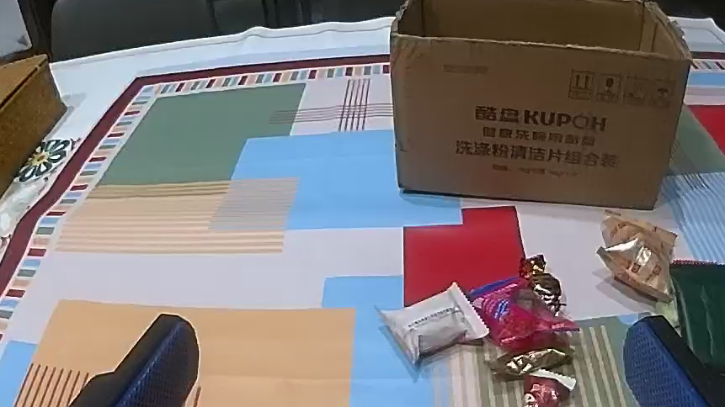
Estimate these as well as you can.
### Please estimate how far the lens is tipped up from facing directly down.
49 deg

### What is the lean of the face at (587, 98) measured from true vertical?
0 deg

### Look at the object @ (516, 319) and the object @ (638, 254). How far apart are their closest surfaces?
0.054 m

